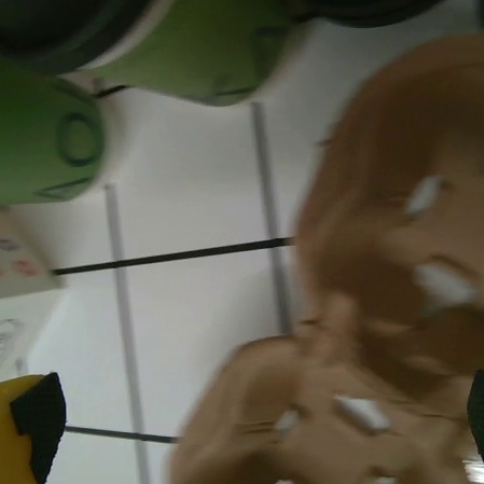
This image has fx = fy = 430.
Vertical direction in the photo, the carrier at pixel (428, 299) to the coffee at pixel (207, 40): up.
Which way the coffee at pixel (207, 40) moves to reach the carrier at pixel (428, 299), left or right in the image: right.
